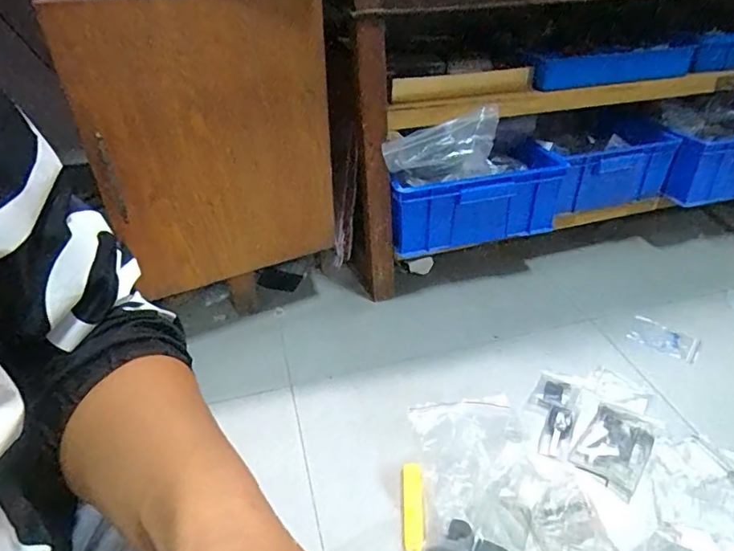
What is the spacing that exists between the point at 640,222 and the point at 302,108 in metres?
0.91

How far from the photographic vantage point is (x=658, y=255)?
1128 mm

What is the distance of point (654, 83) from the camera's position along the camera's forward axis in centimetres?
96.9

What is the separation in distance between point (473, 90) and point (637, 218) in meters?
0.61

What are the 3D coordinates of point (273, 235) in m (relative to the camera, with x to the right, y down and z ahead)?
(-0.160, -0.068, 0.869)

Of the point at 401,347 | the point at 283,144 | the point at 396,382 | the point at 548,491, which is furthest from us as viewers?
the point at 401,347

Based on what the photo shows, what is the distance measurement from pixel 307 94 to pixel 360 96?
0.08m

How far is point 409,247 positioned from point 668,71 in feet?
2.13

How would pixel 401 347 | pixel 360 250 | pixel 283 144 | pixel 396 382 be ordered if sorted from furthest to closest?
pixel 360 250
pixel 401 347
pixel 396 382
pixel 283 144

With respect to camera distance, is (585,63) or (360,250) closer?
(585,63)

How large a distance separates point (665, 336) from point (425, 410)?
570 millimetres

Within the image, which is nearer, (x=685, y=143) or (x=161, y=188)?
(x=161, y=188)

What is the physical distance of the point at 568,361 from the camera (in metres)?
0.89

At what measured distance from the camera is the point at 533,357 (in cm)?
89.6

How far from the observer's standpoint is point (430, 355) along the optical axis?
92.2cm

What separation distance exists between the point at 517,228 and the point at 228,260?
1.839 feet

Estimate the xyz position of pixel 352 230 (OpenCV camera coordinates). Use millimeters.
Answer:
(-30, -92, 1045)

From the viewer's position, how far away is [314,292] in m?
1.07

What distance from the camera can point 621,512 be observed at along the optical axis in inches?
25.80

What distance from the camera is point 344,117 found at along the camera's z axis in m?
0.84

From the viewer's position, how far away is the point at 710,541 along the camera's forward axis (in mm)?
585

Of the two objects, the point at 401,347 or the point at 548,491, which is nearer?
the point at 548,491

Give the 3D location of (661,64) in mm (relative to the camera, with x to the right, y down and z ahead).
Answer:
(590, -423, 1001)
